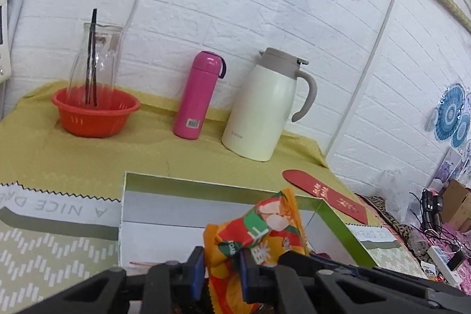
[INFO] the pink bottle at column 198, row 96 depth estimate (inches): 21.2
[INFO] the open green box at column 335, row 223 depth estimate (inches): 13.7
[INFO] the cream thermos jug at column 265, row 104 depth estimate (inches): 21.8
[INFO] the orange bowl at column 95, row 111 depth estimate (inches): 15.2
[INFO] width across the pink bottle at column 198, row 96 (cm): 6.5
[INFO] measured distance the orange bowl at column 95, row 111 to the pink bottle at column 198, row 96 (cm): 23.1
